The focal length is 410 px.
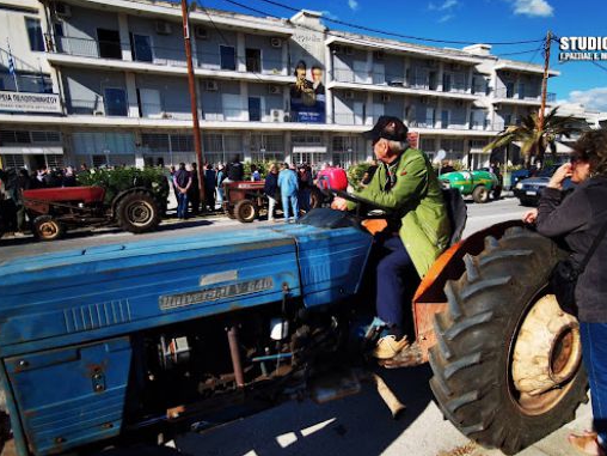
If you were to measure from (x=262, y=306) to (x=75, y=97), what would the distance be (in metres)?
25.0

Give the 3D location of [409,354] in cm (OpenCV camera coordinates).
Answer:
(70, 83, 259)

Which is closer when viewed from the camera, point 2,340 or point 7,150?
point 2,340

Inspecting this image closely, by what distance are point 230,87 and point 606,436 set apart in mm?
27274

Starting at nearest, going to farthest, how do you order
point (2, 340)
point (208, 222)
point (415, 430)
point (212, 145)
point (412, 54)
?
point (2, 340) → point (415, 430) → point (208, 222) → point (212, 145) → point (412, 54)

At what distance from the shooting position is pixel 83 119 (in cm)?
2220

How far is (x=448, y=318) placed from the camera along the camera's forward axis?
2.11 metres

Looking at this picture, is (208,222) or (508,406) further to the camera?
(208,222)

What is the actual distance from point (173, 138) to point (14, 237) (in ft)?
50.1

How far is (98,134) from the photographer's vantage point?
76.2 feet

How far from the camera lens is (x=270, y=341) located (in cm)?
232

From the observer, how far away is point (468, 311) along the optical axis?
2078mm

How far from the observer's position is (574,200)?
2039 millimetres

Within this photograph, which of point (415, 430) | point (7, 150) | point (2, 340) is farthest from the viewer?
point (7, 150)

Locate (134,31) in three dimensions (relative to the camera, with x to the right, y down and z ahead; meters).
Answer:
(-9.62, -11.15, 24.53)

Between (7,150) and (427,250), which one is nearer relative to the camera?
(427,250)

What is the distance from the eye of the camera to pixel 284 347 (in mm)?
2327

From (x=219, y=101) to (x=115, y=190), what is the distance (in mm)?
14115

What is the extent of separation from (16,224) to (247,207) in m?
5.98

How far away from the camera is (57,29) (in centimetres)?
2278

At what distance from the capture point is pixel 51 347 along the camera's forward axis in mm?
1693

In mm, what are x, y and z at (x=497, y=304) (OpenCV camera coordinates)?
(1029, 406, 2076)

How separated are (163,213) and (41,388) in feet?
43.0
